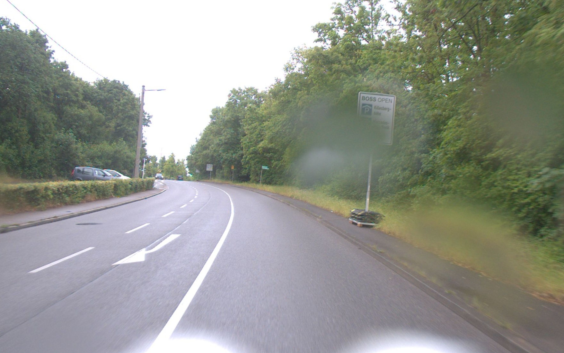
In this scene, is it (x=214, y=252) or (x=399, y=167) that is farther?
(x=399, y=167)

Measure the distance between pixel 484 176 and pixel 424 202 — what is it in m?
4.51

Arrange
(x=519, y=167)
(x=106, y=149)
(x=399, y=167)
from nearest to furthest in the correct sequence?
1. (x=519, y=167)
2. (x=399, y=167)
3. (x=106, y=149)

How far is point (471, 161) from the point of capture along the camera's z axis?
49.7 feet

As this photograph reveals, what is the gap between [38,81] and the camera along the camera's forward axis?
172 feet

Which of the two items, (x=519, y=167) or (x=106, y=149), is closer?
(x=519, y=167)

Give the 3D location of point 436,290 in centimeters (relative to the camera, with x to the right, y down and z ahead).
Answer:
(210, 148, 699)

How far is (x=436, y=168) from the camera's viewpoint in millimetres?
18476

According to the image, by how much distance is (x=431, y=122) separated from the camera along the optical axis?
69.2ft

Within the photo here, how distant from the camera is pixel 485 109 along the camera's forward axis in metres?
14.2

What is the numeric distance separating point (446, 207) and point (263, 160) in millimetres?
59138

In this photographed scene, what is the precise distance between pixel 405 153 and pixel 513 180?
10722 mm

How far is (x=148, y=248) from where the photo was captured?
444 inches

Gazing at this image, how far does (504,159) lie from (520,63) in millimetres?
4473

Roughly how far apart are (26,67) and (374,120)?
43904 millimetres

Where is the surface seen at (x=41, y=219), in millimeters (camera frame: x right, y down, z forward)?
(-7646, 1310, 16651)

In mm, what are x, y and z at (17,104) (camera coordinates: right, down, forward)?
(-25555, -6643, 50682)

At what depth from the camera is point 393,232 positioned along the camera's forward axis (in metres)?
14.4

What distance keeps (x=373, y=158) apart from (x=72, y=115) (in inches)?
1895

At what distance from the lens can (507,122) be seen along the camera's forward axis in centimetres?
1458

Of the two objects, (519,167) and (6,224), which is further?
(6,224)

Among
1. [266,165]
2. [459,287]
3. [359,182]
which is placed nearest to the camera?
[459,287]

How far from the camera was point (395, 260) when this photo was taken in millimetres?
9314
